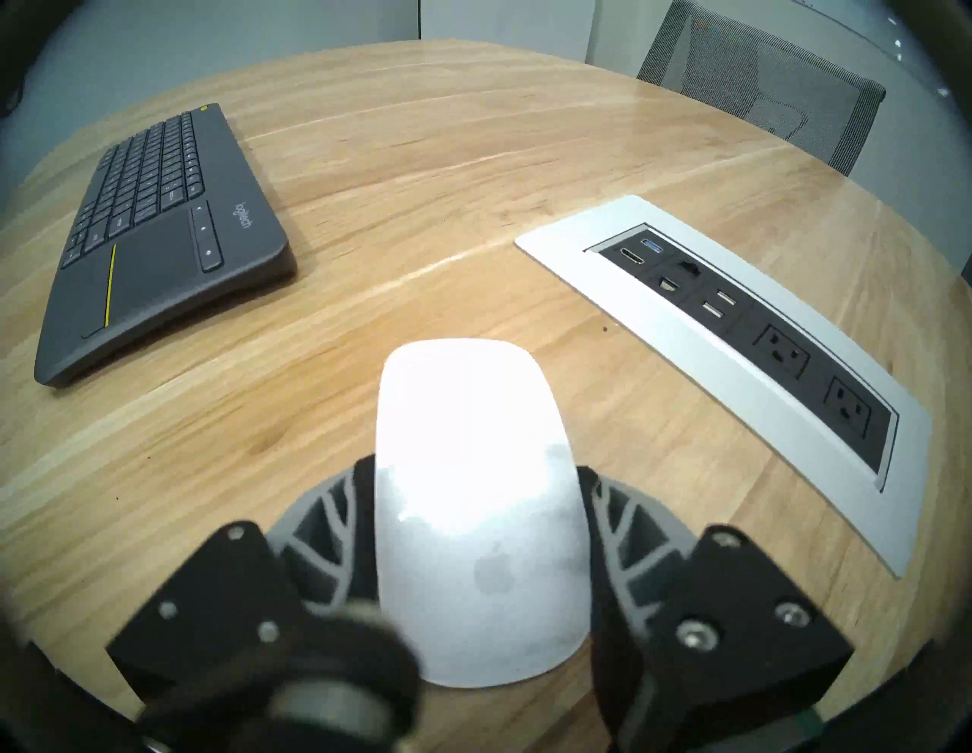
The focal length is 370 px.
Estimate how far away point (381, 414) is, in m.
0.123
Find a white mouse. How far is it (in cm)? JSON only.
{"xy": [480, 524], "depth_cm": 9.8}
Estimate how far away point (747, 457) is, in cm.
13.1
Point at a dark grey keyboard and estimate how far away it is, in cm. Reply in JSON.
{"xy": [146, 174], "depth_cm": 21.8}
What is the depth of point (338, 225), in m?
0.209
